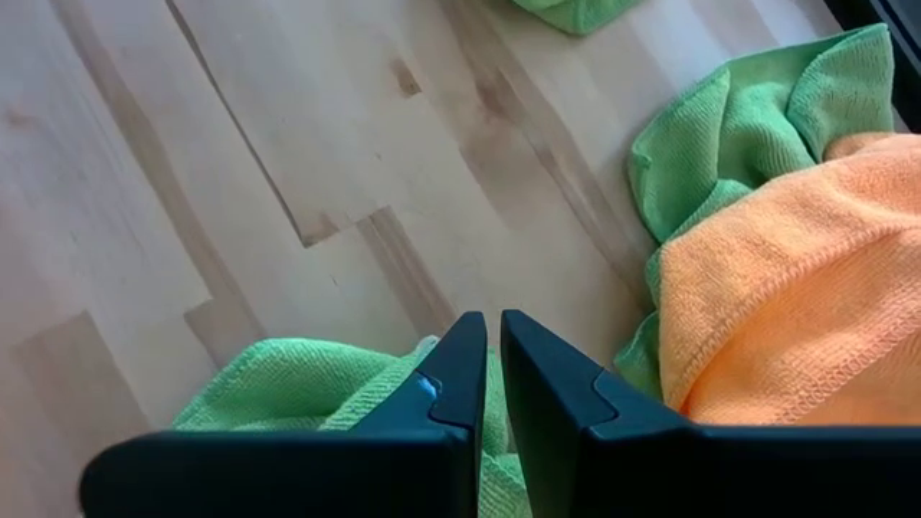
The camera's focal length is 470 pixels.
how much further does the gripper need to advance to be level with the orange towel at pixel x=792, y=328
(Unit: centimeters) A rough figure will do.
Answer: 7
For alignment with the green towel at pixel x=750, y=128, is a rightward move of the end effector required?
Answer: yes
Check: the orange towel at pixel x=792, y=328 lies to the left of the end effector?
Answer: no
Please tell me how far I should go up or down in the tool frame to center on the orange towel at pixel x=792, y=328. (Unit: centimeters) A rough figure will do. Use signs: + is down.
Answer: 4
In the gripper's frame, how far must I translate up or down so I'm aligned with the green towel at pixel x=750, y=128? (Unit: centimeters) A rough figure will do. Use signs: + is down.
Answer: -3
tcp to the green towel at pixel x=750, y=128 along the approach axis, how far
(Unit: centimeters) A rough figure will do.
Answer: 16
